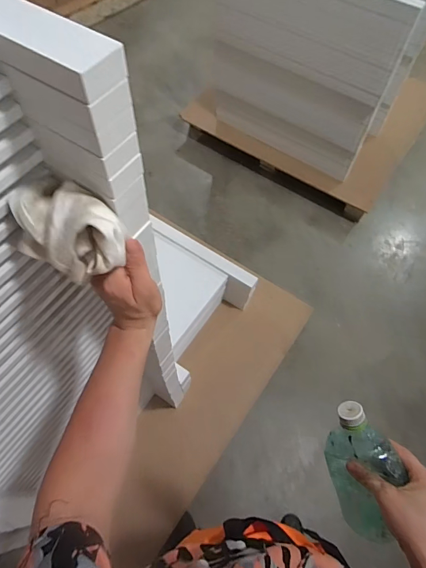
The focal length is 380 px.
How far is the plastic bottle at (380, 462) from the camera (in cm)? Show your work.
Endpoints: (345, 401), (390, 540)
Physical size: about 18.7 cm
Size in the image = sqrt((390 - 345)^2 + (540 - 401)^2) = 146 px
Distance from the camera = focal length * physical size / size in the image = 380 * 18.7 / 146 = 48.7 cm
